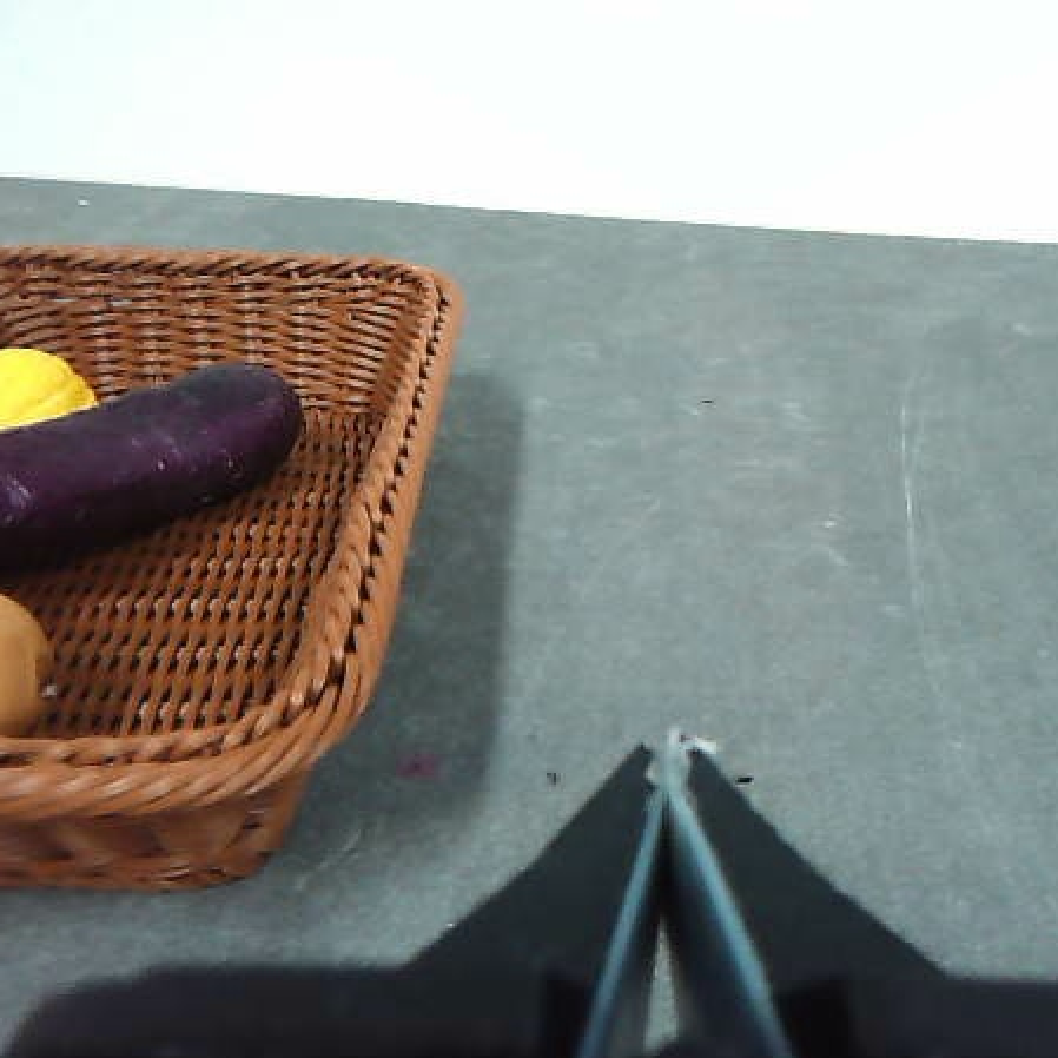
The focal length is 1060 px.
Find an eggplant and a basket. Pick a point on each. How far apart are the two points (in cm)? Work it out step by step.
Eggplant: at (81, 481), depth ≈ 29.8 cm
Basket: at (222, 637), depth ≈ 30.9 cm
Difference across the image ≈ 5.6 cm
Depth difference = 30.9 − 29.8 = 1.1 cm
Distance = √(difference across the image² + depth difference²) = √(5.6² + 1.1²) = 5.7 cm
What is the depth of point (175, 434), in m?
0.32
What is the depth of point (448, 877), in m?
0.26
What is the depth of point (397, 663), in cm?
32.5
